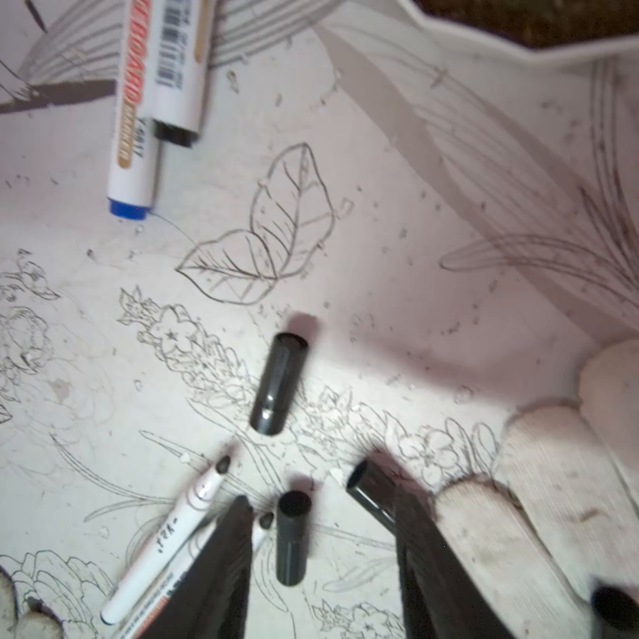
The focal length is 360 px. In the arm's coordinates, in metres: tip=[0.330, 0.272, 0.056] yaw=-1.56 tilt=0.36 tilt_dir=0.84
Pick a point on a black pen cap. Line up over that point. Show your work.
Black pen cap: pixel (293, 545)
Going straight down, the gripper lands at: (349, 427)
Offset right in the picture ~ -0.019 m
Offset up in the picture ~ -0.045 m
Picture right, in the arm's axes = (cos(yaw), sin(yaw)) = (cos(-1.56), sin(-1.56)) = (0.011, -1.000)
Picture up, in the arm's axes = (-sin(yaw), cos(yaw)) = (1.000, 0.011)
Move = offset right * picture right + offset up * picture up = -0.019 * (0.011, -1.000) + (-0.045) * (1.000, 0.011) = (-0.045, 0.019) m
Goal = tip + move = (0.330, 0.272) + (-0.045, 0.019) = (0.285, 0.291) m
Length of the move = sqrt((-0.045)**2 + 0.019**2) = 0.049 m
Lined up already (within 0.02 m)? 0.049 >= 0.02, so no
